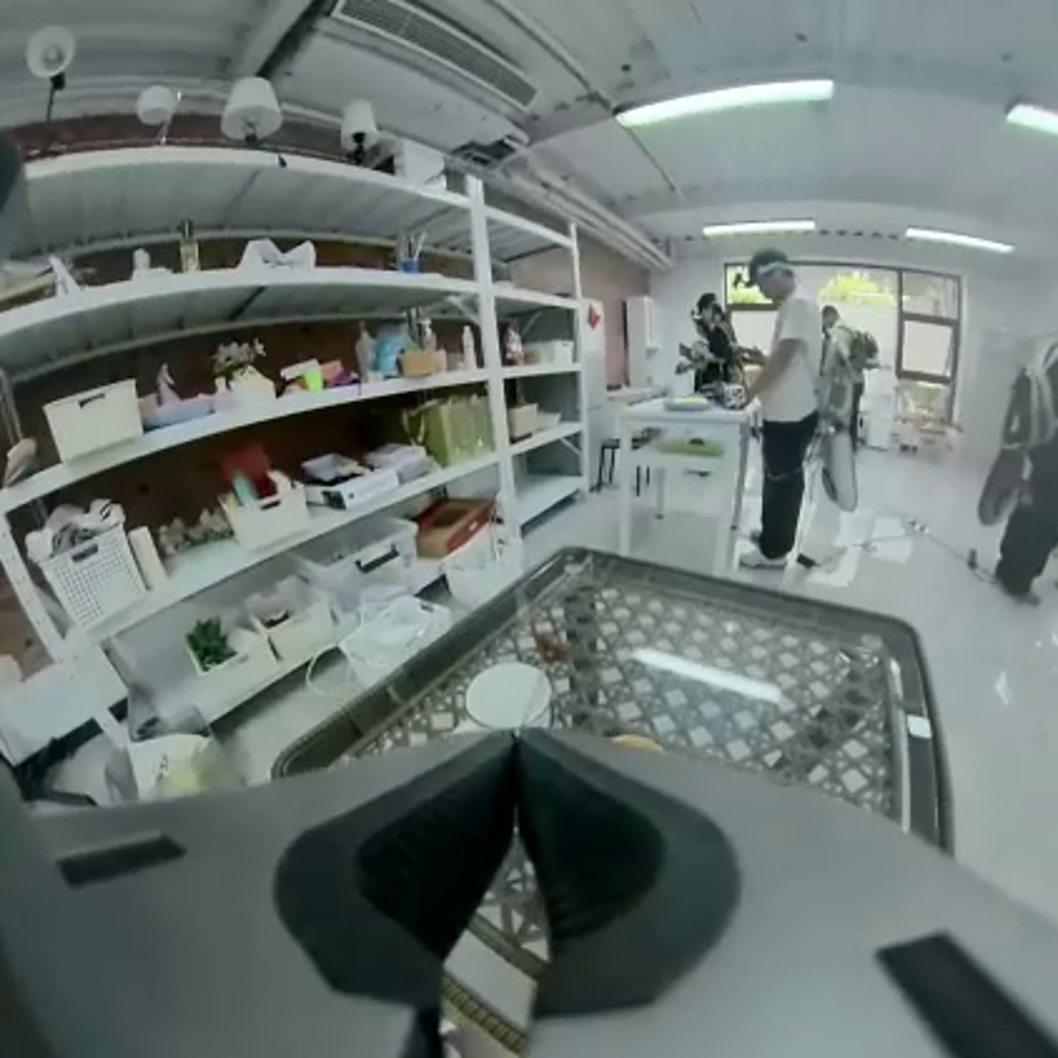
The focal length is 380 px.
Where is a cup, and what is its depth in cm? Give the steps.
Location: (507, 695)
Opposite edges: (465, 693), (550, 693)
Apparent size = 550 − 465 = 85 px
True size ≈ 7.4 cm
Depth = focal length × true size / apparent size = 380 × 7.4 / 85 = 33.1 cm
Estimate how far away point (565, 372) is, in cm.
253.3
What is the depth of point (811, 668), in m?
0.391
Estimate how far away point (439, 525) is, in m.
1.988
